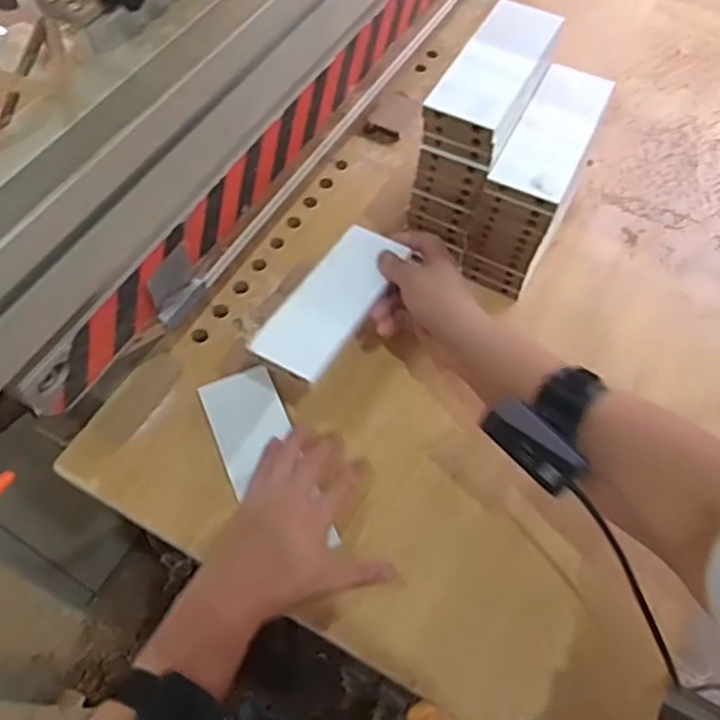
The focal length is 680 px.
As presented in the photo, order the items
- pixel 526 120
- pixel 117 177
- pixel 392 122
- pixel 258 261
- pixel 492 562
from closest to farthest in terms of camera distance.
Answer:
pixel 117 177 → pixel 492 562 → pixel 526 120 → pixel 258 261 → pixel 392 122

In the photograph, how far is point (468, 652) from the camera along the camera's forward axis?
488 mm

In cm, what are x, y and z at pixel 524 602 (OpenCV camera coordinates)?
(12.2, 17.9, 50.2)

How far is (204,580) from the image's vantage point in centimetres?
44.2

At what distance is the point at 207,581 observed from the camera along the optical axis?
442 mm

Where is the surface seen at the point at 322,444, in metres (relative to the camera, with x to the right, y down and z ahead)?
(-0.030, 0.066, 0.534)

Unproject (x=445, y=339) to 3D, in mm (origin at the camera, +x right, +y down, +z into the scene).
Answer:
(68, -17, 537)

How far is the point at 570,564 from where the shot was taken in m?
0.516

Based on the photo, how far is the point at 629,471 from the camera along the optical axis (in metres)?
0.431

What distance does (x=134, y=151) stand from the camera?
44.8cm

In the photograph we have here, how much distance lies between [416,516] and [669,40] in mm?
704

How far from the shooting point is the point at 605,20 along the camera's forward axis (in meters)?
0.868

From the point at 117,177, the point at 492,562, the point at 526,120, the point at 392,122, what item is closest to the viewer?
the point at 117,177

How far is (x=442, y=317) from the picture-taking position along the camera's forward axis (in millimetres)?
537

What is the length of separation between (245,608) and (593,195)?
542mm

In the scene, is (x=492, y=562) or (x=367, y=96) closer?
(x=492, y=562)

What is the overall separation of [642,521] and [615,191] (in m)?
0.418

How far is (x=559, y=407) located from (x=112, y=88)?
0.354 meters

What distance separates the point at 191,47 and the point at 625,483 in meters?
0.408

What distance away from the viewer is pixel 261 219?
634mm

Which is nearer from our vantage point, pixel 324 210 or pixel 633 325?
pixel 633 325

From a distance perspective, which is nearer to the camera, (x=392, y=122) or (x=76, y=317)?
(x=76, y=317)

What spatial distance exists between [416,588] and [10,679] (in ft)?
3.867
